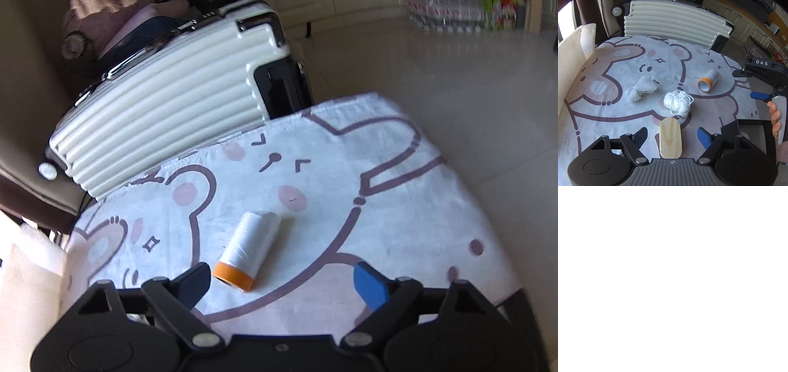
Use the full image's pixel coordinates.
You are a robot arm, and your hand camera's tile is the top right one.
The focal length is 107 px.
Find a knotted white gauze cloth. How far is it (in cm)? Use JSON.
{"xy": [644, 88], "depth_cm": 23.5}
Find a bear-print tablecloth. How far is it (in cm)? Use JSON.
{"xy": [601, 109], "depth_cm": 22.9}
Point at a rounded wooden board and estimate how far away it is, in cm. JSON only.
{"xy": [671, 141], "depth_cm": 20.7}
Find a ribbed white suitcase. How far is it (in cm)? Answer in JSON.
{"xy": [673, 24], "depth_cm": 35.2}
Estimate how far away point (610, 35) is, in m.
0.37
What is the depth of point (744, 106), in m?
0.34
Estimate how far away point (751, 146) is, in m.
0.07
